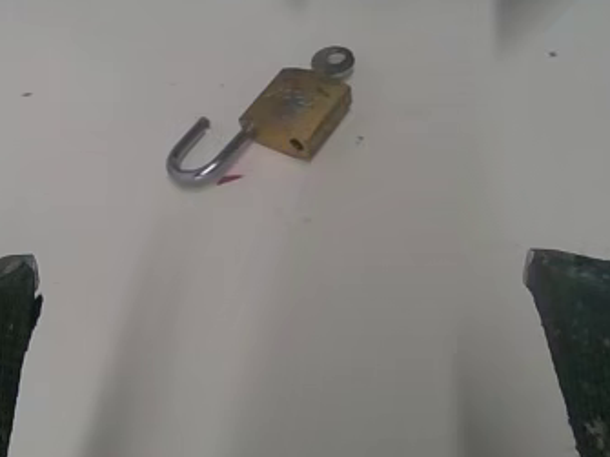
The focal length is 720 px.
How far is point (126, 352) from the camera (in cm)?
17.2
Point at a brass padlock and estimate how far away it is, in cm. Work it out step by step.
Location: (303, 106)
Opposite edges: (178, 183), (346, 85)
Size in the image = √((346 − 178)² + (183 − 85)²) = 194 px
True size ≈ 5.3 cm
Depth = focal length × true size ÷ size in the image = 720 × 5.3 ÷ 194 = 19.7 cm
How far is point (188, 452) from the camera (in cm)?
15.5
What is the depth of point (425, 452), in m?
0.14
